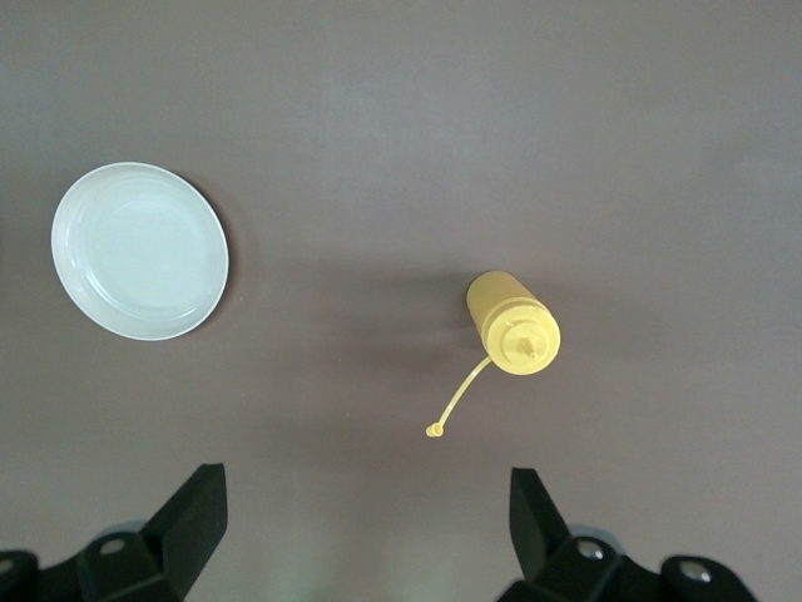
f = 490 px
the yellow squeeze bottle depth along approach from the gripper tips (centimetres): 23.8
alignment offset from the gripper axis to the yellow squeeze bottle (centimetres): 10.8 right, then 0.8 up
